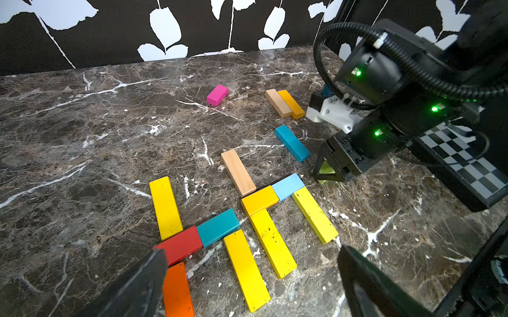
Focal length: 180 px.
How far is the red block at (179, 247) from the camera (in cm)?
24.0
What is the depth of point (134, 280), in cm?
7.2
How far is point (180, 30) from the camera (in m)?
0.510
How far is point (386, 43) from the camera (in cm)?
17.1
